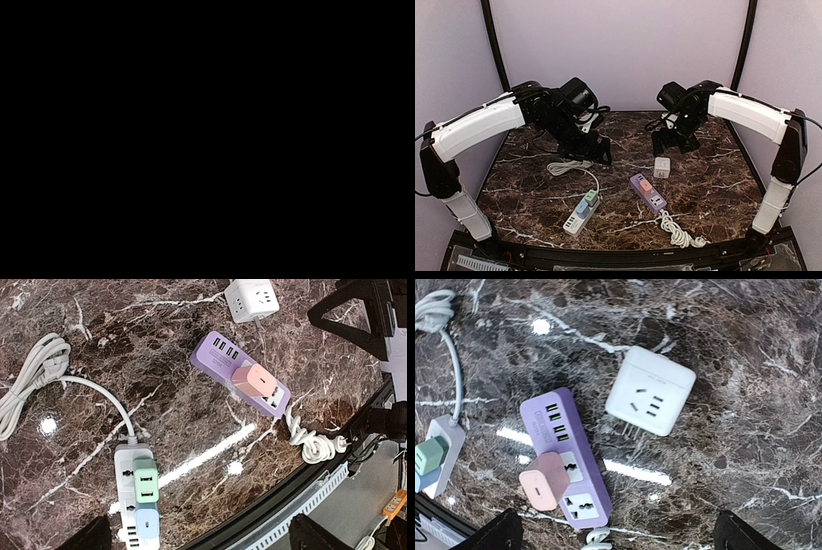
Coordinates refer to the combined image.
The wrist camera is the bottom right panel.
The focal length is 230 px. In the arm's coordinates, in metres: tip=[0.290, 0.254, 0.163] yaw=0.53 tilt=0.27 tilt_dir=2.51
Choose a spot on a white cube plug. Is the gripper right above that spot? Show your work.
White cube plug: pixel (649, 391)
Going straight down, the gripper lands at: (635, 431)
Error right in the image ≈ 0.013 m
Error up in the image ≈ 0.049 m
Image right, in the arm's axes = (cos(yaw), sin(yaw)) = (cos(0.53), sin(0.53)) = (0.863, 0.506)
Image up, in the arm's axes = (-sin(yaw), cos(yaw)) = (-0.506, 0.863)
Move = error right · image right + error up · image up = 0.013 · (0.863, 0.506) + 0.049 · (-0.506, 0.863) = (-0.014, 0.049) m
Goal = tip + move = (0.290, 0.254) + (-0.014, 0.049) = (0.276, 0.303) m
Distance to move = √((-0.014)² + 0.049²) = 0.051 m
Lined up (within 0.02 m)? 0.051 ≥ 0.02, so no
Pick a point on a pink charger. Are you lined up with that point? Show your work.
Pink charger: pixel (544, 481)
Going straight down, the gripper lands at: (635, 431)
Error right in the image ≈ -0.074 m
Error up in the image ≈ -0.026 m
Image right, in the arm's axes = (cos(yaw), sin(yaw)) = (cos(0.53), sin(0.53)) = (0.863, 0.506)
Image up, in the arm's axes = (-sin(yaw), cos(yaw)) = (-0.506, 0.863)
Move = error right · image right + error up · image up = -0.074 · (0.863, 0.506) + (-0.026) · (-0.506, 0.863) = (-0.051, -0.060) m
Goal = tip + move = (0.290, 0.254) + (-0.051, -0.060) = (0.239, 0.194) m
Distance to move = √((-0.051)² + (-0.060)²) = 0.079 m
Lined up (within 0.02 m)? 0.079 ≥ 0.02, so no
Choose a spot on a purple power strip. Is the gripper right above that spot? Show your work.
Purple power strip: pixel (577, 449)
Going straight down, the gripper lands at: (635, 431)
Error right in the image ≈ -0.055 m
Error up in the image ≈ -0.011 m
Image right, in the arm's axes = (cos(yaw), sin(yaw)) = (cos(0.53), sin(0.53)) = (0.863, 0.506)
Image up, in the arm's axes = (-sin(yaw), cos(yaw)) = (-0.506, 0.863)
Move = error right · image right + error up · image up = -0.055 · (0.863, 0.506) + (-0.011) · (-0.506, 0.863) = (-0.042, -0.037) m
Goal = tip + move = (0.290, 0.254) + (-0.042, -0.037) = (0.248, 0.217) m
Distance to move = √((-0.042)² + (-0.037)²) = 0.056 m
Lined up (within 0.02 m)? 0.056 ≥ 0.02, so no
